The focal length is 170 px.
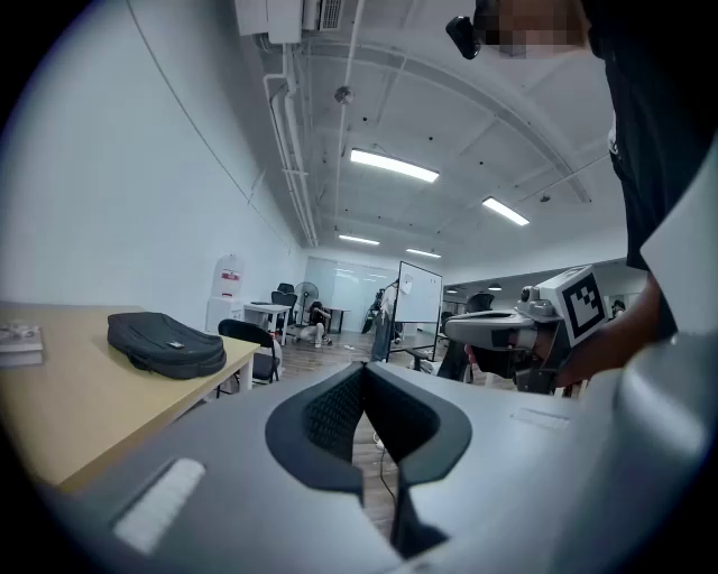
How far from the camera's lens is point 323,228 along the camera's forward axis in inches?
192.55

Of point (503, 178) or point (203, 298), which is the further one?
point (503, 178)

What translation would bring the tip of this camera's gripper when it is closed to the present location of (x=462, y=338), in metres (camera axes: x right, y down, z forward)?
(0.104, 0.008, 0.057)

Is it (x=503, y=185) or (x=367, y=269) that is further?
(x=367, y=269)

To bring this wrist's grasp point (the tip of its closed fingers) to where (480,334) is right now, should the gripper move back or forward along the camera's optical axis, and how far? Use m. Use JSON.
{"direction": "forward", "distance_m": 0.044}

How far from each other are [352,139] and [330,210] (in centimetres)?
247.2

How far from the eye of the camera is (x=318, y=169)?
304.7 centimetres

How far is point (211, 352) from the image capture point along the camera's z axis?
397 millimetres

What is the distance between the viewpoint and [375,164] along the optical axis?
1826 mm

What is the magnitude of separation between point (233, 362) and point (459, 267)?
228.51 inches

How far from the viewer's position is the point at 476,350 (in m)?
0.192

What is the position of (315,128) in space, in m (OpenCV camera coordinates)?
(-0.691, -2.351, 1.998)

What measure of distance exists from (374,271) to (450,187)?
3023mm

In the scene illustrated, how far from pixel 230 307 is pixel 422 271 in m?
2.592

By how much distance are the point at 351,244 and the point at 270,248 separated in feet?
8.613

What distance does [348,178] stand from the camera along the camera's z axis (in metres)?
3.262

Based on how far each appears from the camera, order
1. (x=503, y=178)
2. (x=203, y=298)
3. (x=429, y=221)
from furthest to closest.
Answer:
(x=429, y=221) > (x=503, y=178) > (x=203, y=298)

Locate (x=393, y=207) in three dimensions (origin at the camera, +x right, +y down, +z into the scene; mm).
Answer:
(819, -1929, 4116)

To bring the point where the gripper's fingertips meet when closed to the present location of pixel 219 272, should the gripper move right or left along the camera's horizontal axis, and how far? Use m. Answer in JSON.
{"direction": "left", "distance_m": 1.481}

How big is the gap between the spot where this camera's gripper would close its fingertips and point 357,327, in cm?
491.1

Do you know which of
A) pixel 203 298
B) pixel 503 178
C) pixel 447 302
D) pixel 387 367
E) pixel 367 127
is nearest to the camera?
pixel 387 367

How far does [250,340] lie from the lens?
101.6 cm

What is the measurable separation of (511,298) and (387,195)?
16.422 feet

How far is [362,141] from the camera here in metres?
2.206

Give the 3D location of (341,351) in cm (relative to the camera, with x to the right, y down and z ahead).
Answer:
(-37.3, 130.3, 305.8)

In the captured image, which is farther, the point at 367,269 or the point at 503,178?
the point at 367,269

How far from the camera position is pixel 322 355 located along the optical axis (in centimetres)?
268.7
